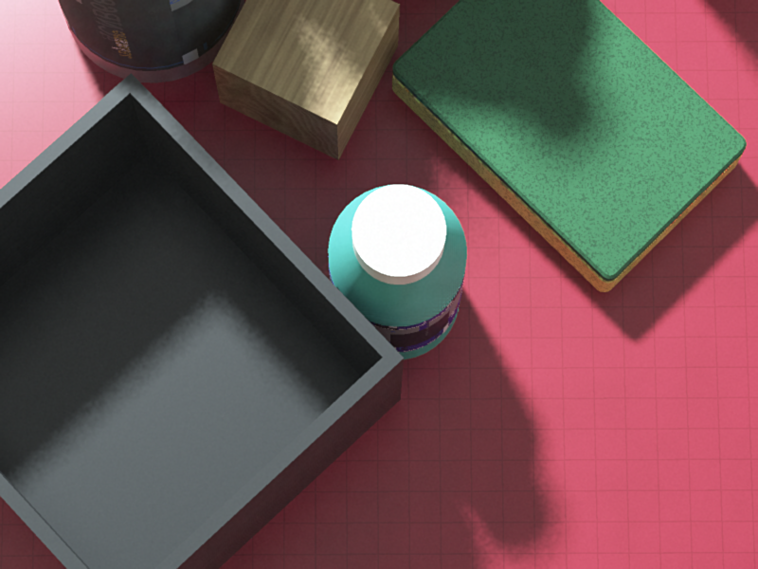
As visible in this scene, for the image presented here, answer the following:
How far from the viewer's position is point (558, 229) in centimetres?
91.2

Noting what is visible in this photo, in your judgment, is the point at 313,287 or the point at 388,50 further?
the point at 388,50

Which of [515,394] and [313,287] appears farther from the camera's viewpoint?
[515,394]

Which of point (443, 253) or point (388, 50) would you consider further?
point (388, 50)

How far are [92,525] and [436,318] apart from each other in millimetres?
146

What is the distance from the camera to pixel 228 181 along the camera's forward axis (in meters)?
0.858

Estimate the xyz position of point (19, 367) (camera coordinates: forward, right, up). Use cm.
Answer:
(92.4, -12.8, -2.9)

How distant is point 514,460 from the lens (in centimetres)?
92.1

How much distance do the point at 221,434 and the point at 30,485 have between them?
2.72 inches

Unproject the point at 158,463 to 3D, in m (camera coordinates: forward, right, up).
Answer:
(0.917, -0.078, -0.063)

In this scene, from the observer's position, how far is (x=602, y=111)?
92.1 centimetres

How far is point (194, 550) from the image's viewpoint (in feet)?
2.732

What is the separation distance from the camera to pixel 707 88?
950 millimetres

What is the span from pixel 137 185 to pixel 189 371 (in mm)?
71

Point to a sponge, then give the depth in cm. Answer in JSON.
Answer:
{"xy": [569, 124], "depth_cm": 92.0}

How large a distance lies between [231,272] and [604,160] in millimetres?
139

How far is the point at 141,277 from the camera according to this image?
931mm

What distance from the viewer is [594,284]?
0.929 m
